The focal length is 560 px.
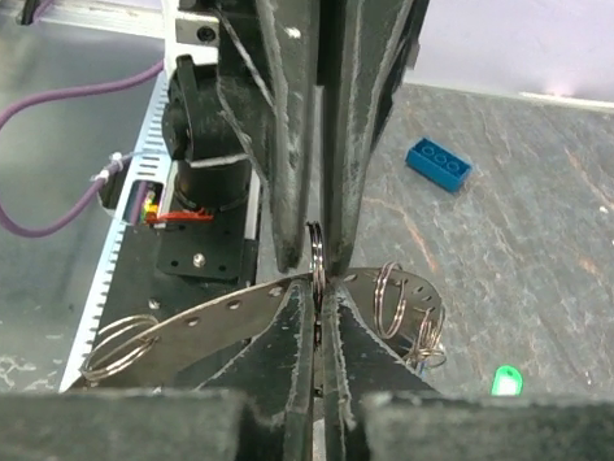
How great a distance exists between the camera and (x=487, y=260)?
0.54 meters

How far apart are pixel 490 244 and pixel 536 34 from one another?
1.176 ft

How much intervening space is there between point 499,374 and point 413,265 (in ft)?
0.41

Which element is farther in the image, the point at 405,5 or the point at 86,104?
the point at 86,104

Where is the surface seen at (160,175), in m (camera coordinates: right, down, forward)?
(-0.142, -0.053, 0.550)

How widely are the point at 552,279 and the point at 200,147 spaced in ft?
1.17

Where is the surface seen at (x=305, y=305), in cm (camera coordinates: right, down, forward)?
(0.0, 1.6, 12.1)

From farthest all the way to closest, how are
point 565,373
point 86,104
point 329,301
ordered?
point 86,104 > point 565,373 > point 329,301

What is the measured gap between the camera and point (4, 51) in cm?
63.1

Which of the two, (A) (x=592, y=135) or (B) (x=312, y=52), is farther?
(A) (x=592, y=135)

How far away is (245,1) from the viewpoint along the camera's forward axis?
15.8 centimetres

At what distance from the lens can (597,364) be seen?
48.5cm

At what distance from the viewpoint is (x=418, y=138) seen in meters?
0.65

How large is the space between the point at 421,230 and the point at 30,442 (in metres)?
0.54

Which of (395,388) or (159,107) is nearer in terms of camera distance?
(395,388)

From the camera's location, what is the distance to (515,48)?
2.493 ft

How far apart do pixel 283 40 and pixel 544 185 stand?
1.880 feet

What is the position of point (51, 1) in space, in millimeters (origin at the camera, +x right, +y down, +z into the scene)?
(-314, -282, 698)

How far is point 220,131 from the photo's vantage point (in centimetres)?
41.9

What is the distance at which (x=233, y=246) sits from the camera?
1.625 ft

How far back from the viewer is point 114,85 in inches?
23.50

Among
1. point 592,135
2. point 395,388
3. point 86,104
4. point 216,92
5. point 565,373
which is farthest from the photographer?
point 592,135
